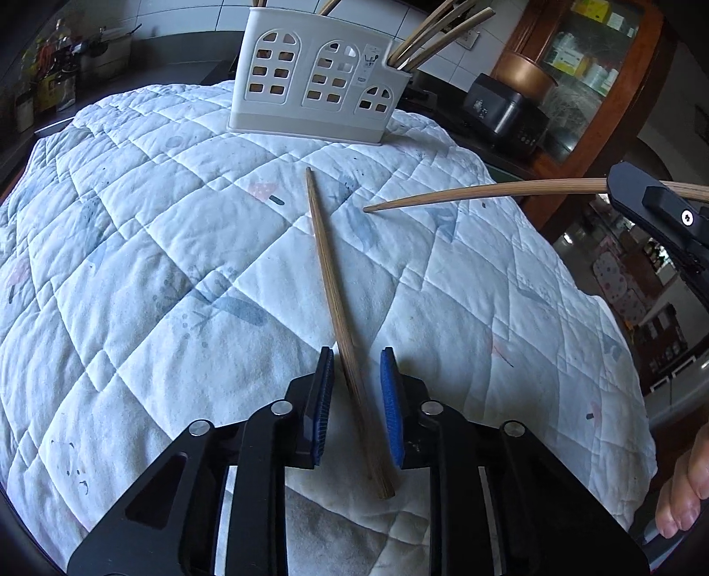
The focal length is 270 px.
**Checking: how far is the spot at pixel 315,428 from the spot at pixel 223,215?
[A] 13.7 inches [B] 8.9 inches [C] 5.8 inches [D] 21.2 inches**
[C]

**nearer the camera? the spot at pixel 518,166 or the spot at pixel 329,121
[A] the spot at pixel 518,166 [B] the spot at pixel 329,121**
[B]

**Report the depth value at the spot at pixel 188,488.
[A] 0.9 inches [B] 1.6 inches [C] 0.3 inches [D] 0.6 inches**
[B]

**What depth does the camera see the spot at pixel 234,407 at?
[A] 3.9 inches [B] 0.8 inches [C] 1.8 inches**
[A]

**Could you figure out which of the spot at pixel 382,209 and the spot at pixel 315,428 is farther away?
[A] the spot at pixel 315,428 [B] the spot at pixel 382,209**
[B]

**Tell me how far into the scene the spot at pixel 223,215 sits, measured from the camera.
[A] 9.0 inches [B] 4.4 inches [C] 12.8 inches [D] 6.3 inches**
[D]

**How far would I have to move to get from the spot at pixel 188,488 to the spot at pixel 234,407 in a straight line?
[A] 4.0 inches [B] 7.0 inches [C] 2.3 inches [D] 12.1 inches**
[C]

